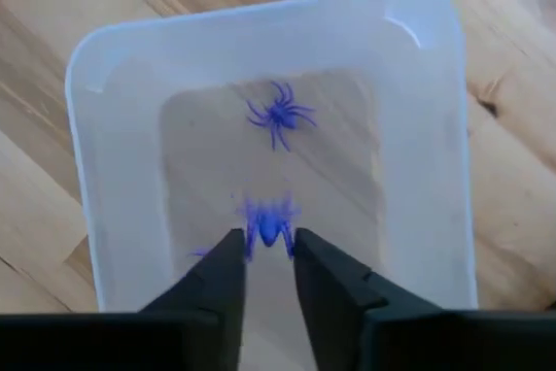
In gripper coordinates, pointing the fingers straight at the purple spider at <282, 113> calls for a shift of 0.009m right and 0.030m up.
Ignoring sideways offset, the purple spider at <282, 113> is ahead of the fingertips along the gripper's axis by 0.076m.
